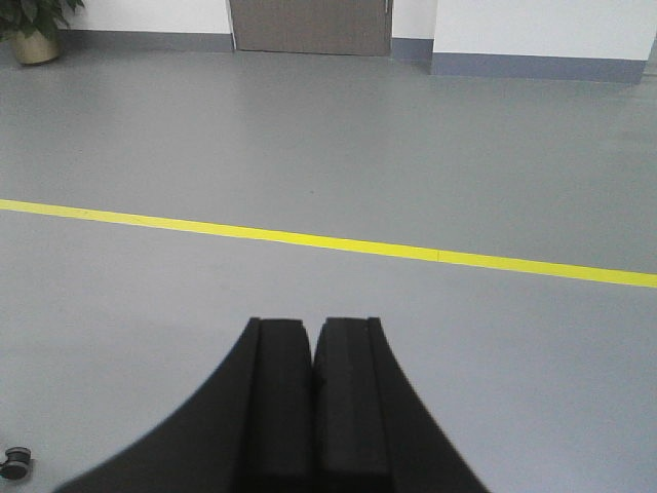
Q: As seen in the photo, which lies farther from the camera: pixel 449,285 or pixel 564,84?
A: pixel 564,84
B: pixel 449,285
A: A
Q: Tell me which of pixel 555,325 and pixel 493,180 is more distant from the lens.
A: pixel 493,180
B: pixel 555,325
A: A
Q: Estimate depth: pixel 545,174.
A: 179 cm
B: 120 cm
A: A
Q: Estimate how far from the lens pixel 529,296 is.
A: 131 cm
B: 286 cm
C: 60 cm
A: A
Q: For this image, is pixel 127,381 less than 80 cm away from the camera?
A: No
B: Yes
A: A
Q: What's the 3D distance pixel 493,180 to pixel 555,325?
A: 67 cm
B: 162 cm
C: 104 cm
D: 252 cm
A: A
